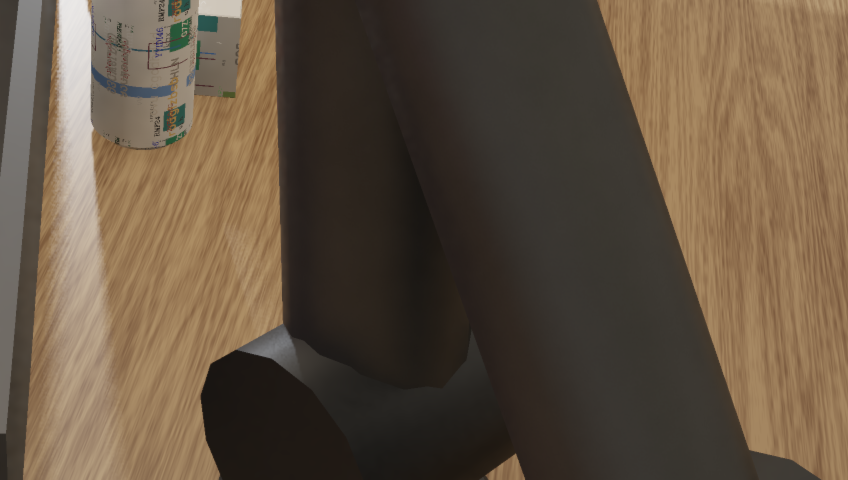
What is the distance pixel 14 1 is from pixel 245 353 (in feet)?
1.833

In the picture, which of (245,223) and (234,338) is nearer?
(234,338)

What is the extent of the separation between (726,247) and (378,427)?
1.427 ft

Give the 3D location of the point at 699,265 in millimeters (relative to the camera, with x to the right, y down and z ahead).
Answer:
(174, 16, 1002)

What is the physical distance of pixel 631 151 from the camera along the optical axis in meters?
0.551

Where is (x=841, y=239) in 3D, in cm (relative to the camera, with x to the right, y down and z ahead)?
(27.4, 0.0, 104.5)

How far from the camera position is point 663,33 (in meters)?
1.229

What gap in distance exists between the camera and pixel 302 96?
23.70 inches

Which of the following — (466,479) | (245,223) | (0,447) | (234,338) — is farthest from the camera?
(245,223)

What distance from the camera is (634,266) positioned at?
54.5 cm

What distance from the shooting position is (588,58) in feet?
1.784

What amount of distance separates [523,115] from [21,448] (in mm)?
360

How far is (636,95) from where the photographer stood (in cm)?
115.2

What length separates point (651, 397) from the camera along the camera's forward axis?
54.7 cm

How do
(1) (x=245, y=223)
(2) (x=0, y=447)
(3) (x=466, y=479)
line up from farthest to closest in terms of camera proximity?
(1) (x=245, y=223)
(3) (x=466, y=479)
(2) (x=0, y=447)

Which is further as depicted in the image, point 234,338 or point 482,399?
point 234,338

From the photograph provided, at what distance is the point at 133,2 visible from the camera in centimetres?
94.5

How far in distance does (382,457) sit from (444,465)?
0.039m

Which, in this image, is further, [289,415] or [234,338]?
[234,338]

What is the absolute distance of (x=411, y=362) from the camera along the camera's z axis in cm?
65.6

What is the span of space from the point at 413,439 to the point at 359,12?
192mm

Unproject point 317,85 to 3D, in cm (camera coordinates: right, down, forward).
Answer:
(-4.0, -5.8, 59.2)
